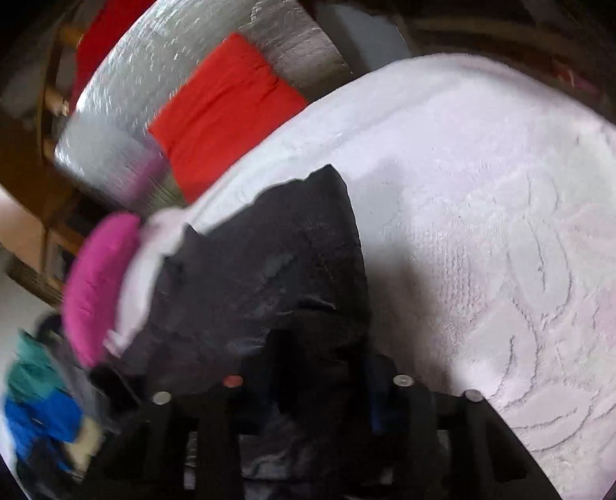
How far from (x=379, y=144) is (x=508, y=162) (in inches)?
4.61

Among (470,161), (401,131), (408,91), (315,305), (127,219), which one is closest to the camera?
(315,305)

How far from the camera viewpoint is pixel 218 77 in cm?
47.0

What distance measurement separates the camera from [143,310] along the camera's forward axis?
0.412m

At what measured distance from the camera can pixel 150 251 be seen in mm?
439

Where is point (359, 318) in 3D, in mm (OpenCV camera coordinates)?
(23, 31, 104)

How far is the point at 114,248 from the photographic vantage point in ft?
1.223

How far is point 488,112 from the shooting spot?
0.467 ft

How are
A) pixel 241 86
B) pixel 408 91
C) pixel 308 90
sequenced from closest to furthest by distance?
pixel 408 91 → pixel 241 86 → pixel 308 90

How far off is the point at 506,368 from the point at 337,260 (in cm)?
10.1

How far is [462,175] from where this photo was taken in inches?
5.29

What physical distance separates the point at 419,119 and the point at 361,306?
0.189 m

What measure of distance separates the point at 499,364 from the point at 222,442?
0.115m

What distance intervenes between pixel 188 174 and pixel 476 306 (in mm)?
628

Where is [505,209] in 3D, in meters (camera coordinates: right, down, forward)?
(0.116, -0.027, 0.105)

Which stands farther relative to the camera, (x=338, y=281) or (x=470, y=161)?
(x=470, y=161)

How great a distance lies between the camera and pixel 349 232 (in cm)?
12.7

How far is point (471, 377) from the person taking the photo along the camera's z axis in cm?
8.1

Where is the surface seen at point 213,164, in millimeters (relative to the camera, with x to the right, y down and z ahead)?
(-220, -204, 507)

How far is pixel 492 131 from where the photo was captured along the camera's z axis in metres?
0.132

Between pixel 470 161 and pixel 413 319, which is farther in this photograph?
pixel 470 161

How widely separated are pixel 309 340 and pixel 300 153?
25.9cm

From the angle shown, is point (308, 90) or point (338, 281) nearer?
point (338, 281)
